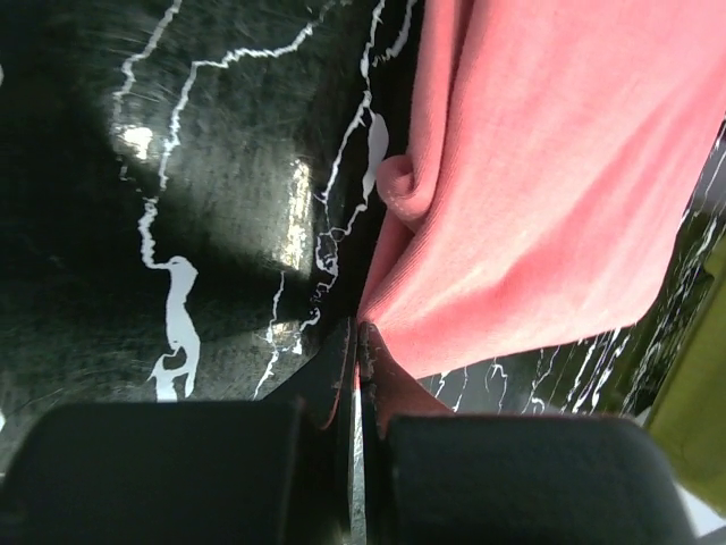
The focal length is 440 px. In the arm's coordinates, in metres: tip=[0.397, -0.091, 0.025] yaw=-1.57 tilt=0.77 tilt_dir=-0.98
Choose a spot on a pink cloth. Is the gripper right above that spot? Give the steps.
Pink cloth: pixel (565, 118)
Where the gripper would land: (333, 315)
Gap right in the image ≈ 0.092 m
Gap up in the image ≈ 0.064 m
Image right, in the arm's axes = (cos(yaw), sin(yaw)) = (cos(-1.57), sin(-1.57)) = (0.001, -1.000)
Image up, in the arm's axes = (-sin(yaw), cos(yaw)) = (1.000, 0.001)
Move = gap right × image right + gap up × image up = 0.092 × (0.001, -1.000) + 0.064 × (1.000, 0.001) = (0.064, -0.092) m
Goal = tip + move = (0.397, -0.091) + (0.064, -0.092) = (0.461, -0.183) m
Length of the move = √(0.064² + (-0.092)²) = 0.112 m
Lined up (within 0.02 m)? 0.112 ≥ 0.02, so no
